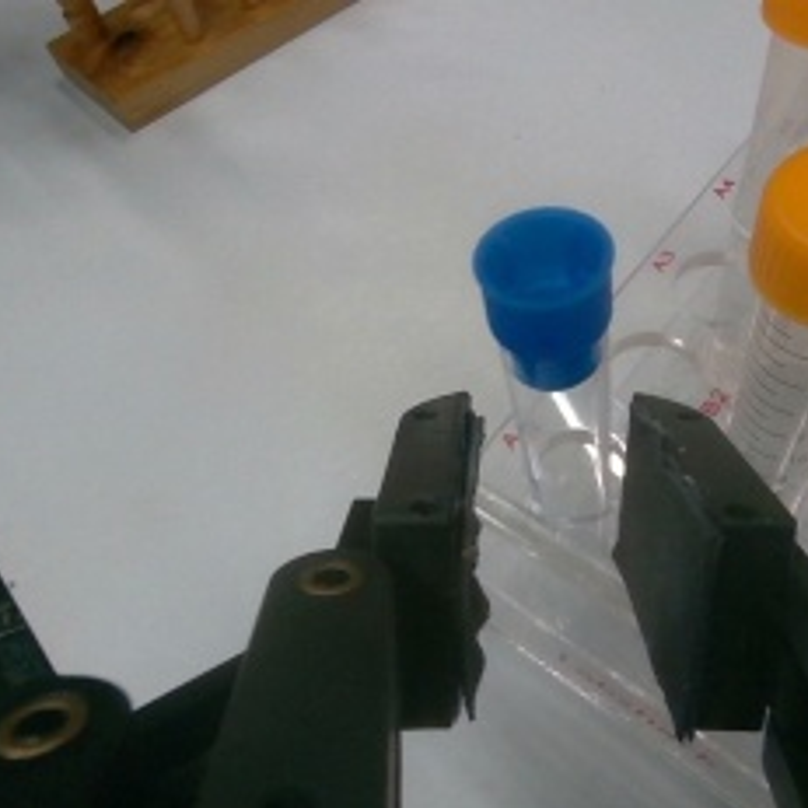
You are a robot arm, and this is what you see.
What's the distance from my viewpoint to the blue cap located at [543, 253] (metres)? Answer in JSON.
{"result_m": 0.074}
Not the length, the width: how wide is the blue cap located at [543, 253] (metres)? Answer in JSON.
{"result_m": 0.012}
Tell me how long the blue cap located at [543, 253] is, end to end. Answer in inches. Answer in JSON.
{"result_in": 0.8}
